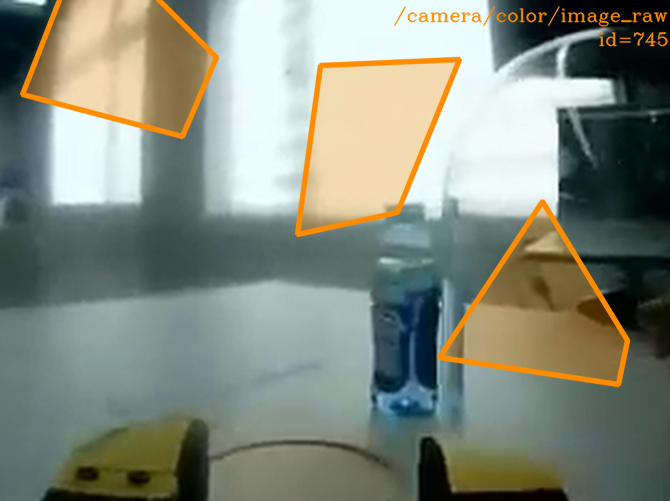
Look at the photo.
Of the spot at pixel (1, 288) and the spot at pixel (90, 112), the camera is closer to the spot at pixel (1, 288).
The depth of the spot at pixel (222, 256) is 2.4 metres.
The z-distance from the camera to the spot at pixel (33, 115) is 4.2 metres.
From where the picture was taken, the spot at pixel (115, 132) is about 3.1 metres away.
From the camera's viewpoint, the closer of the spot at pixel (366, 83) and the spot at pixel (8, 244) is the spot at pixel (8, 244).
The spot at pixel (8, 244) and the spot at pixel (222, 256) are 1.4 metres apart.
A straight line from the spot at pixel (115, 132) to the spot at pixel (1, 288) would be 2.4 metres long.
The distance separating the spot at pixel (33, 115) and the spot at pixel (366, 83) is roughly 3.8 metres.
